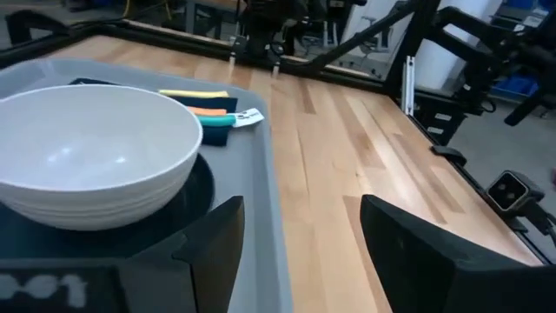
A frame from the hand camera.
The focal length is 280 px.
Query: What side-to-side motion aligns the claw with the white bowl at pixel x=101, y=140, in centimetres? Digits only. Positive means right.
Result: -17.9
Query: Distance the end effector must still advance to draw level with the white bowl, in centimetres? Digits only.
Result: 15.6
